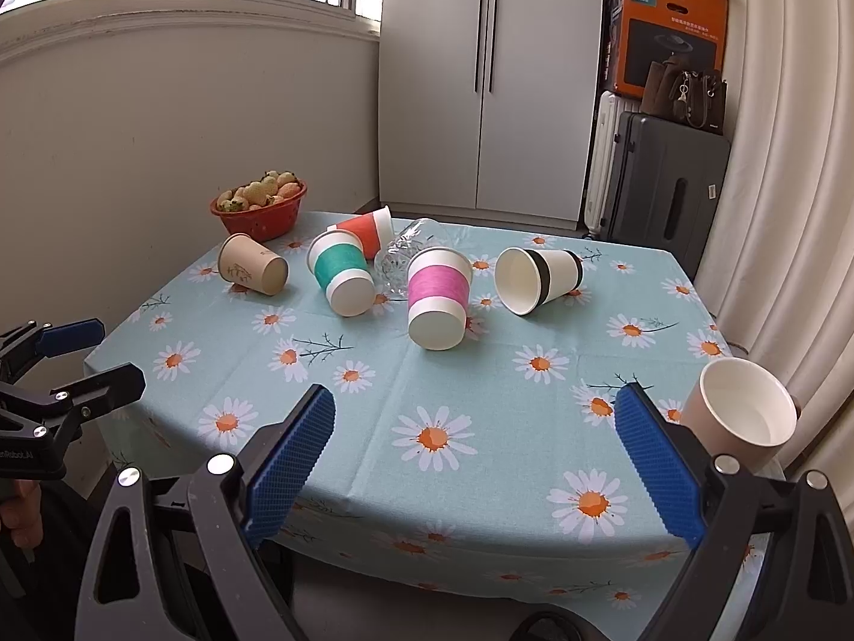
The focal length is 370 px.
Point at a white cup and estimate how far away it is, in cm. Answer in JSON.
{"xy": [536, 279], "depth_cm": 39.2}
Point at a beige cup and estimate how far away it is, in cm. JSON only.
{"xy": [741, 416], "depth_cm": 23.5}
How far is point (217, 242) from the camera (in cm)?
82.7
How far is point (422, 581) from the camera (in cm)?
31.6
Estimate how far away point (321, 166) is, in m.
1.303
